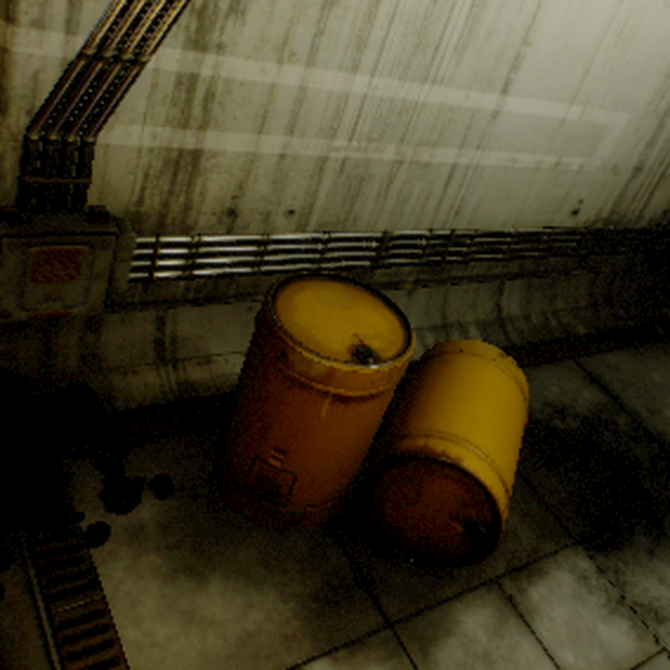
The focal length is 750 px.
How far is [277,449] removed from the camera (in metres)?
3.91

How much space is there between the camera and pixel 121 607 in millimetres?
3710

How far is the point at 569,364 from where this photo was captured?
6.43 metres

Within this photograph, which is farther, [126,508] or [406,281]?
[406,281]

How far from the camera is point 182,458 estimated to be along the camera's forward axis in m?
4.46

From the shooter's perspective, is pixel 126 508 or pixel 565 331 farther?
pixel 565 331

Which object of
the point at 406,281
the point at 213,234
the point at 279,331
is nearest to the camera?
the point at 279,331

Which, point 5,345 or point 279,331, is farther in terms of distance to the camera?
point 5,345

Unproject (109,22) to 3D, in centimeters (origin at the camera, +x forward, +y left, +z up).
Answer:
(342, 100, 143)

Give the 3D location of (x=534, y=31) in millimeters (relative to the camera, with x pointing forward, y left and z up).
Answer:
(4667, -1313, 2000)

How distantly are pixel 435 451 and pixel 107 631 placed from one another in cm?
168

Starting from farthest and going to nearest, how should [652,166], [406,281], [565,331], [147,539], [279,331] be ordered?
1. [565,331]
2. [652,166]
3. [406,281]
4. [147,539]
5. [279,331]

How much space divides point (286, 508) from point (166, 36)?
2453mm

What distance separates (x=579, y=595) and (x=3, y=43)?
4.17 metres

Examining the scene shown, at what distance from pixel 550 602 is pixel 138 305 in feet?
9.74

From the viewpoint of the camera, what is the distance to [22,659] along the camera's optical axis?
3.43 meters

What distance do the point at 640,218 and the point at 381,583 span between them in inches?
176

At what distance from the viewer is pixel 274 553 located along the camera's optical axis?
4.15 m

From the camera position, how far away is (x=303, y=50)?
4.00m

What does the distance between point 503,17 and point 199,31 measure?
1.96 meters

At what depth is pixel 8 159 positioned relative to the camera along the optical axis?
3695 millimetres

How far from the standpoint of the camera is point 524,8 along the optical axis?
4.50 meters

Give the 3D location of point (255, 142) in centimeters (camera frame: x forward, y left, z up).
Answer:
(426, 43, 111)
